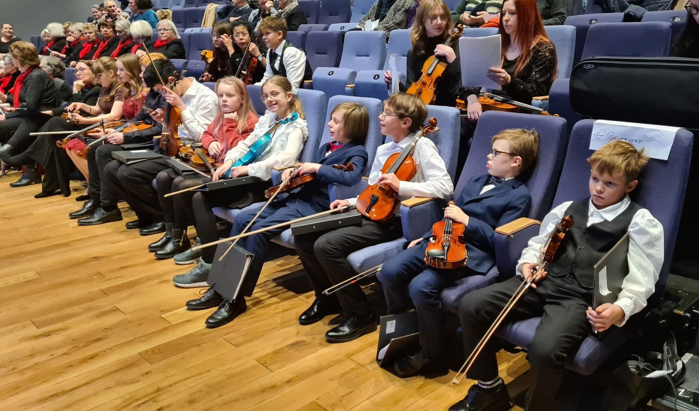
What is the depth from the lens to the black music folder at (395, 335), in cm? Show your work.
Edge pixels: (392, 314), (391, 365)
Physical size across the view ≈ 19.0 cm
Size in pixels = √((392 − 391)² + (365 − 314)²) = 51 px
Focal length ≈ 570 px
Distance = focal length × physical size ÷ size in pixels = 570 × 19.0 ÷ 51 = 212.4 cm
